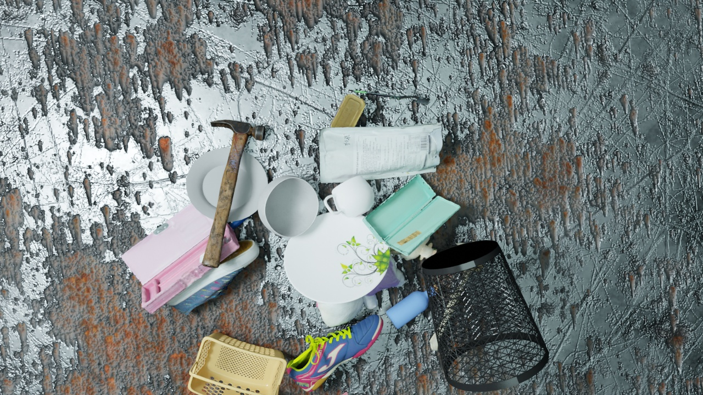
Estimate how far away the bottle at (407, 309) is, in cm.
115.2
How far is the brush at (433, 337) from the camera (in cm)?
116.0
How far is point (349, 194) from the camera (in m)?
1.064
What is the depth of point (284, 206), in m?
1.070
